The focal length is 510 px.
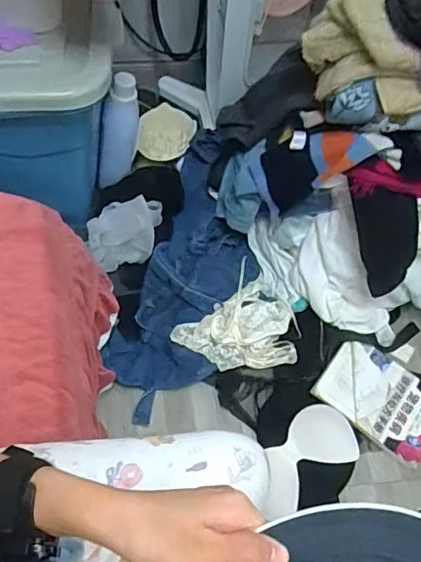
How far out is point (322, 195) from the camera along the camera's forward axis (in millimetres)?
1020

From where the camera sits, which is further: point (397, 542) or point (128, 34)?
point (128, 34)

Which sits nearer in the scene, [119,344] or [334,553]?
[334,553]

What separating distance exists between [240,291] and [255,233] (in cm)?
13.0

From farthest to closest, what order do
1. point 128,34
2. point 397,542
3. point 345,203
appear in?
point 128,34 → point 345,203 → point 397,542

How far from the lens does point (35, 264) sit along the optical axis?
698mm

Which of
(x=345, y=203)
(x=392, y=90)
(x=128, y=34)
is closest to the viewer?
(x=392, y=90)

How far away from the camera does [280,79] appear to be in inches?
41.36

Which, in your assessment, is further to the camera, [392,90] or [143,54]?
[143,54]

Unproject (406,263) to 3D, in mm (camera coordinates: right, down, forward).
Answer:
(365, -23, 1038)

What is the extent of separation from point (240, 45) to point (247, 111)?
137mm

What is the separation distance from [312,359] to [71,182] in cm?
62.2

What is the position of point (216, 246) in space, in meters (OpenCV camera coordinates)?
(0.005, -0.068, 1.163)

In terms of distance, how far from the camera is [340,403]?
1.059 m

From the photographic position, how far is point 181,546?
0.905 feet

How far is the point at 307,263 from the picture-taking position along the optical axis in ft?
3.644

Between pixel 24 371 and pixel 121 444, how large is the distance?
16.4cm

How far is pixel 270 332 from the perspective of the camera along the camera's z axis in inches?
43.58

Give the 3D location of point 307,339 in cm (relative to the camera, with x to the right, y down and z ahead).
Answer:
(19.9, 13.4, 111.8)

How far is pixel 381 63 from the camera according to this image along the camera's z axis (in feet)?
2.705

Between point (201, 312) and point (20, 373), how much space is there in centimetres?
54.1

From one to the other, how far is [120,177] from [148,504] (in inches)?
40.33

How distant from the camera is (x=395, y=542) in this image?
0.289 metres
